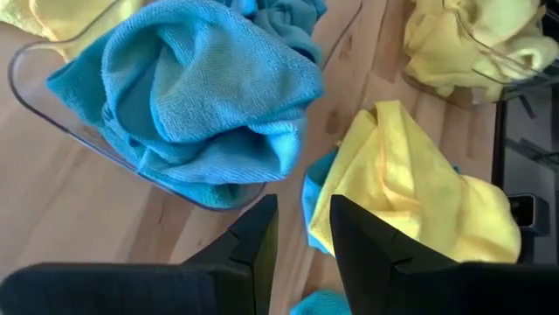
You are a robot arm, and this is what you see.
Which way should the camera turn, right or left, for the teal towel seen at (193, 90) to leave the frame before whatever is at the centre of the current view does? Right
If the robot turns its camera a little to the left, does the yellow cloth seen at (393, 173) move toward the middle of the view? No
